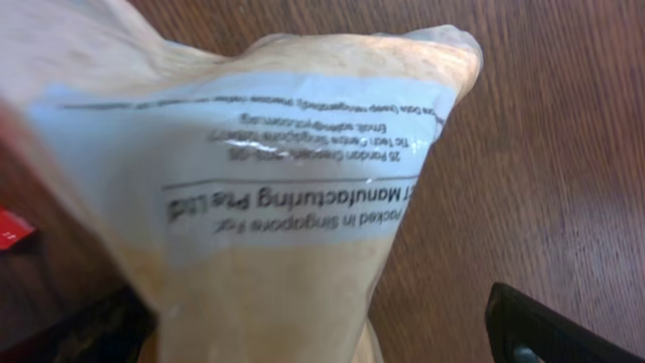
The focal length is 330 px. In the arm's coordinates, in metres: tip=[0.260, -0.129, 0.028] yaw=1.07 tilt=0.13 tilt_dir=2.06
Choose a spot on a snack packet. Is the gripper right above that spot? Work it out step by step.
Snack packet: at (234, 164)
Going straight down, the gripper lands at: (313, 234)
Gap right in the picture ≈ -0.015 m
Gap up in the picture ≈ 0.050 m
Picture right, in the arm's axes = (cos(yaw), sin(yaw)) = (cos(1.07), sin(1.07)) = (0.480, 0.877)
Picture up, in the arm's axes = (-sin(yaw), cos(yaw)) = (-0.877, 0.480)
Move = gap right · picture right + gap up · picture up = -0.015 · (0.480, 0.877) + 0.050 · (-0.877, 0.480) = (-0.051, 0.011) m
Target = tip + move = (0.260, -0.129) + (-0.051, 0.011) = (0.209, -0.118) m
Length of the move = √((-0.051)² + 0.011²) = 0.052 m
Lined up (within 0.02 m)? 0.052 ≥ 0.02, so no
